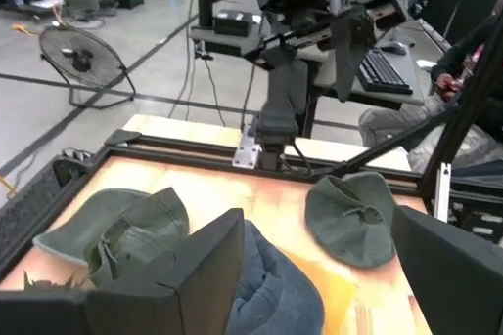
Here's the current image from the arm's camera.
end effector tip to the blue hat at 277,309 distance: 13.5 inches
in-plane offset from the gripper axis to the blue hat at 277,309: left 0.8 inches, down 10.3 inches
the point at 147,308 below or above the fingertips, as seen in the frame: below
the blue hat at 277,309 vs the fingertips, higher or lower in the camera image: lower
